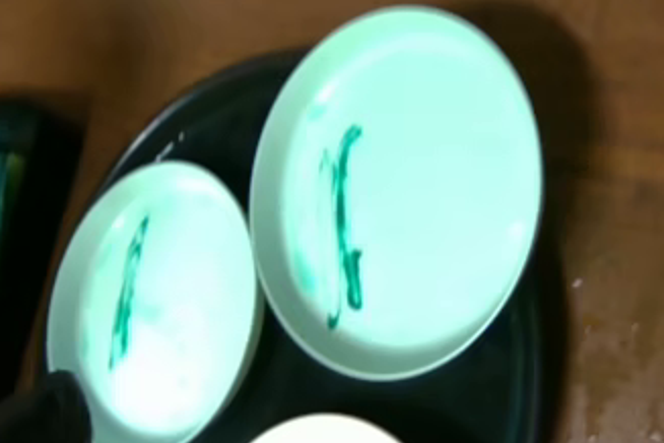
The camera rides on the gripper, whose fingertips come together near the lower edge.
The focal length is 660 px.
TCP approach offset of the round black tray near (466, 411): 16.8 centimetres
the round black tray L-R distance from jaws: right: 3.1 centimetres
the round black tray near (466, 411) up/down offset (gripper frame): down: 15.7 centimetres
